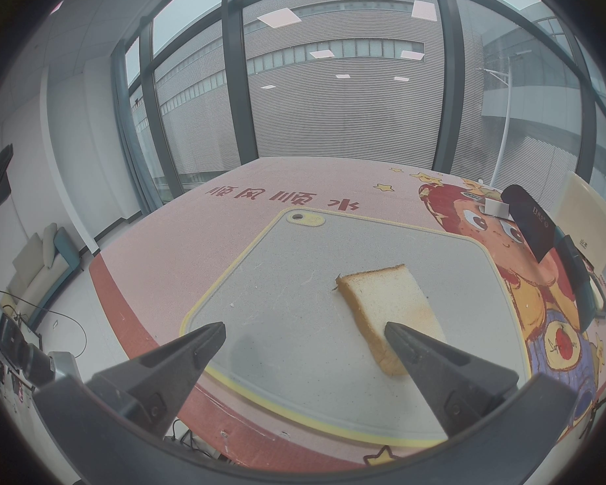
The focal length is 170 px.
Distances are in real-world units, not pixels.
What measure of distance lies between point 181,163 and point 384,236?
2386mm

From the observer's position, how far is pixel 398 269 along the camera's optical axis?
134mm

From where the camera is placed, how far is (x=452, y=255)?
141mm

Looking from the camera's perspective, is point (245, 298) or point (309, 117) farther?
point (309, 117)

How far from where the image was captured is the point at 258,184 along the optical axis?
1.111 feet

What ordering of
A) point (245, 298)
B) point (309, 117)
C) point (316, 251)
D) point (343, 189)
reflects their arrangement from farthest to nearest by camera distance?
1. point (309, 117)
2. point (343, 189)
3. point (316, 251)
4. point (245, 298)

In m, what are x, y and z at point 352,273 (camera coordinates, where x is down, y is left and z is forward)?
(0.026, -0.041, 0.138)

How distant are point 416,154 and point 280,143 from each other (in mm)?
992

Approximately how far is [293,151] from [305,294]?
134.0 centimetres

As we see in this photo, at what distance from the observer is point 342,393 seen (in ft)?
0.232

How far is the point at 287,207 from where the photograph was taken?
0.242 meters

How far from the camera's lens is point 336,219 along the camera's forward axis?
207 millimetres

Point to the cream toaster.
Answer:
[585, 220]

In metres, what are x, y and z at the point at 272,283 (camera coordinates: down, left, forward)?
(0.033, 0.025, 0.135)

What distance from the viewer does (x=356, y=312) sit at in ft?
0.351

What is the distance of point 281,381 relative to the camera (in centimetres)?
7.8

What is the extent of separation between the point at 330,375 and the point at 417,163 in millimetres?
1294

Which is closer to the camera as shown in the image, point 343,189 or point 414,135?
point 343,189
